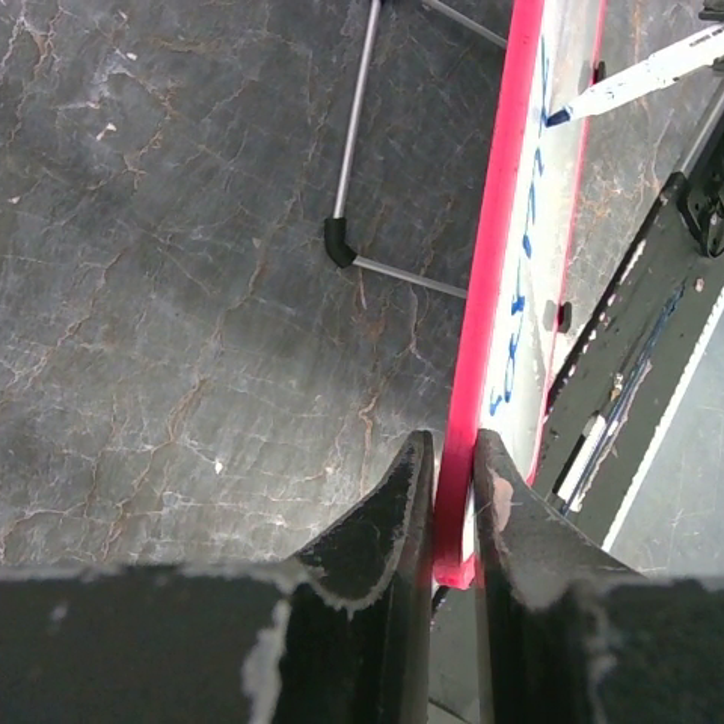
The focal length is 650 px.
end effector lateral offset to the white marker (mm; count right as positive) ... +68
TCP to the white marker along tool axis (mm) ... 102
